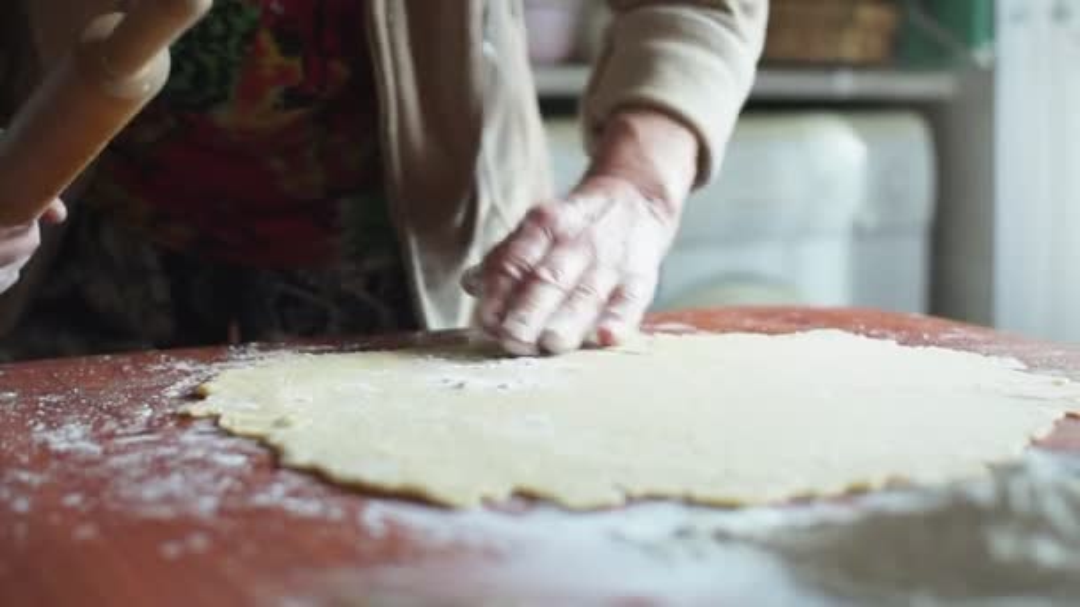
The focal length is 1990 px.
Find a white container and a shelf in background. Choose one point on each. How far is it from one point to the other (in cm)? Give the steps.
White container: pixel (800, 215), depth ~ 266.7 cm
Shelf in background: pixel (798, 84), depth ~ 264.1 cm
Gap across the image ~ 17.3 cm
Depth gap = 266.7 - 264.1 = 2.6 cm
Straight-line distance = sqrt(gap across the image**2 + depth gap**2) = sqrt(17.3**2 + 2.6**2) = 17.5 cm
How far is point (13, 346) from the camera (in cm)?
167.1
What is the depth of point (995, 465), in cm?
111.8
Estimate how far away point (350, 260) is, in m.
1.640
